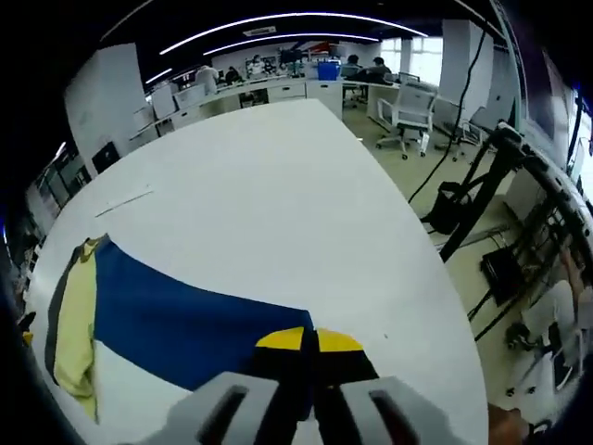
How far away does the point at [395, 157] sit from the point where this was shot? Answer in centimeters. Digits only. 191.8
The point at [307, 296] to the white table @ [269, 177], how far? Answer in centimeters. Digits only. 20.5
How far away from the viewer does the white table @ [269, 177] sit? Answer in centimeters. Digits only. 29.7
how far away is the point at [172, 133] from the camera in this shot
Answer in centimeters. Digits only. 69.0
